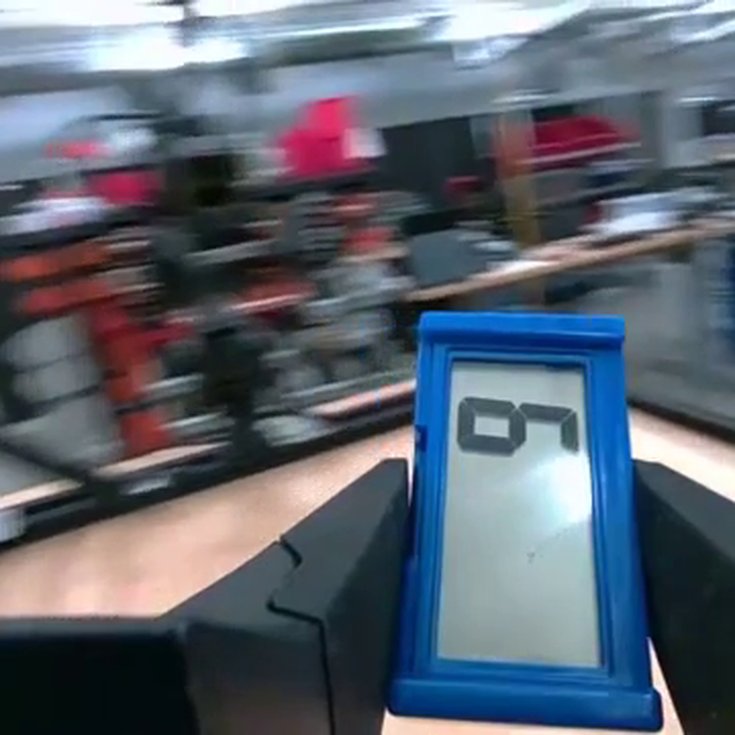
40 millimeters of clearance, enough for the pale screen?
Yes
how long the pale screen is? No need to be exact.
Roughly 46 millimeters at its longest.
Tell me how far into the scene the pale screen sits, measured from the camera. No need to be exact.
Its depth is about 99 millimeters.
